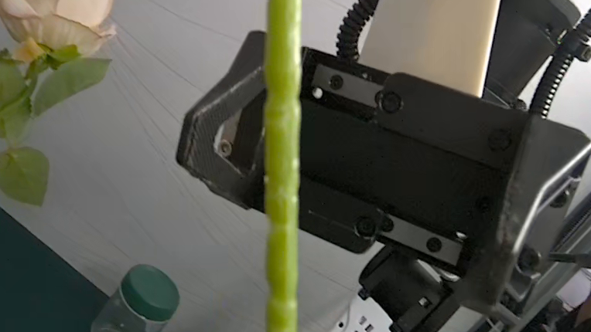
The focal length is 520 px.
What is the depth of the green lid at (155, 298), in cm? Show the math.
True size ≈ 8.0 cm
Edges: (128, 271), (172, 315)
Apparent size = sqrt((172 - 128)^2 + (315 - 271)^2) = 62 px
Distance = focal length * true size / apparent size = 520 * 8.0 / 62 = 67.1 cm
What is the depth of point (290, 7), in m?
0.073
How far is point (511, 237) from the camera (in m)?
0.149
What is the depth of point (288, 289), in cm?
7.7
